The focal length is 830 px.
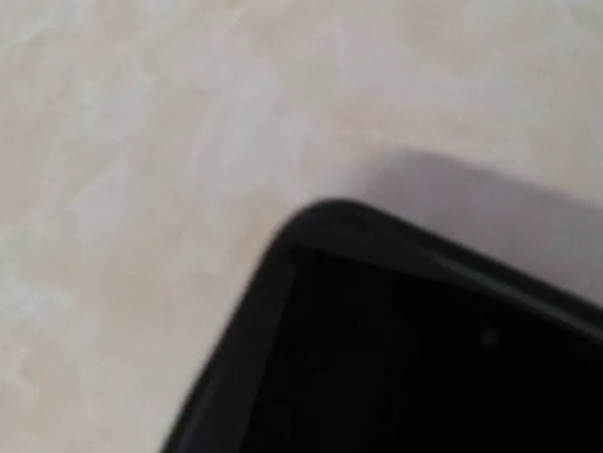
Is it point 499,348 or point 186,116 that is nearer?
point 499,348

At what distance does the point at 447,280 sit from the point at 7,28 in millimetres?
188

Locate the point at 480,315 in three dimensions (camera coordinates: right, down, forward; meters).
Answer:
(0.025, 0.013, 0.115)

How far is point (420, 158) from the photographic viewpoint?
0.144m

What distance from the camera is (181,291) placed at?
0.170 metres

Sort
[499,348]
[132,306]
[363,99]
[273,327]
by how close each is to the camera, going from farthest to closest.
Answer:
1. [132,306]
2. [363,99]
3. [273,327]
4. [499,348]

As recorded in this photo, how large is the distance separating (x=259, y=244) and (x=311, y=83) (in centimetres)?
3.4

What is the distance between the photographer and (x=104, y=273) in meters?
0.186

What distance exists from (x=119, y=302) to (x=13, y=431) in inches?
1.75

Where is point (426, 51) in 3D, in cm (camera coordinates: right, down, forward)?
(2.3, -3.2, 15.1)

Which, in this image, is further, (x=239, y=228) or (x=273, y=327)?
(x=239, y=228)

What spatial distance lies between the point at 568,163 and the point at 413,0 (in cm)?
4.9

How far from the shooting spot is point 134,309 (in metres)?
0.176

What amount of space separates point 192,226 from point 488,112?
0.068 m

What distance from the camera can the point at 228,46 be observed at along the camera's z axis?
18.4cm

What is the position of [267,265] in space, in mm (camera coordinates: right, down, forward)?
(-6, 7, 139)

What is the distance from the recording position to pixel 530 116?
134mm

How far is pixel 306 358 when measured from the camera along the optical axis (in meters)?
0.128

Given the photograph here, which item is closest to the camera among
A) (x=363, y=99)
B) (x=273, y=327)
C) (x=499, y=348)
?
(x=499, y=348)

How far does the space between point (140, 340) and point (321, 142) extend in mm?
57

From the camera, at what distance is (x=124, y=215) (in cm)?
18.8

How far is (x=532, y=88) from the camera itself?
5.33 inches

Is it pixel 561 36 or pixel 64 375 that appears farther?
pixel 64 375
